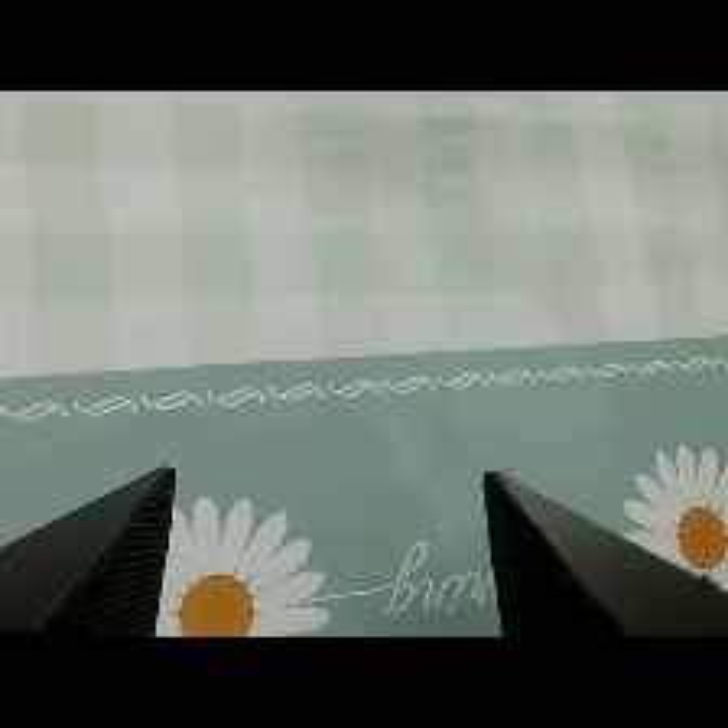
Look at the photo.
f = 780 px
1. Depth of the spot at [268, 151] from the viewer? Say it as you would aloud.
Forty-six centimetres.
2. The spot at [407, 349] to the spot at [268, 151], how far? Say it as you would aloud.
Fourteen centimetres.
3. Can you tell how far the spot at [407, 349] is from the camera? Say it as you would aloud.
Forty-six centimetres.
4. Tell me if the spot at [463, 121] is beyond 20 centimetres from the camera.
Yep.
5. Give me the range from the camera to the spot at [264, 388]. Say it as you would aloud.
Forty-three centimetres.
